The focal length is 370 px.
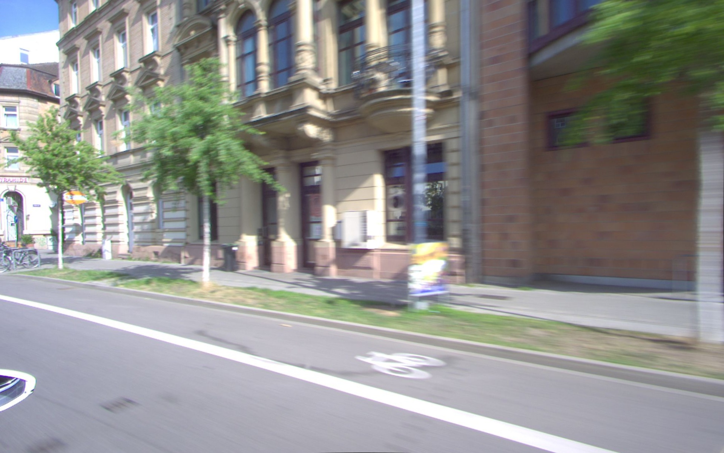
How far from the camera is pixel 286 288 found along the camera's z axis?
30.7 ft

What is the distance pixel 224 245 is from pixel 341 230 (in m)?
4.63

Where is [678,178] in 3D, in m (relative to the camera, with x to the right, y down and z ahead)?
(6.56, -1.09, 7.68)

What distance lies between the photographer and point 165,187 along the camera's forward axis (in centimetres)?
934

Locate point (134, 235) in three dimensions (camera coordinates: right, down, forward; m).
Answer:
(-12.11, 0.11, 19.62)

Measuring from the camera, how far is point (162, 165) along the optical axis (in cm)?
959

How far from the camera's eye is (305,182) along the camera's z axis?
12462 millimetres

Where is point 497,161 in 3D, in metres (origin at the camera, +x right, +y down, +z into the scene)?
(3.18, -1.63, 8.70)

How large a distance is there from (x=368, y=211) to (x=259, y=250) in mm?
5301

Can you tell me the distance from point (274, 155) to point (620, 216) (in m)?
9.73

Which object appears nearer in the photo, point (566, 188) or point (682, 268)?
point (682, 268)

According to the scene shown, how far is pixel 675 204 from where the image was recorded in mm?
7715

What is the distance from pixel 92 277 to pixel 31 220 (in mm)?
28613

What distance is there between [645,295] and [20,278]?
19.3m

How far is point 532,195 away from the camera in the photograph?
9.03 meters

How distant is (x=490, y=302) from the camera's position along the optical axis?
7.09 meters

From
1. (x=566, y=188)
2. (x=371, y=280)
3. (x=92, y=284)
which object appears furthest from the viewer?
(x=92, y=284)

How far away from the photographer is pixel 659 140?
25.7 feet

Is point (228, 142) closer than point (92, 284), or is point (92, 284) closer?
point (228, 142)

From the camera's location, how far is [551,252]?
9035 millimetres

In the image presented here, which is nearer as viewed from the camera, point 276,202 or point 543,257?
point 543,257

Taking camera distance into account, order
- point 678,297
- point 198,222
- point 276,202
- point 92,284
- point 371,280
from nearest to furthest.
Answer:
point 678,297
point 371,280
point 92,284
point 276,202
point 198,222

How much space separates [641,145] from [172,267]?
15424 millimetres
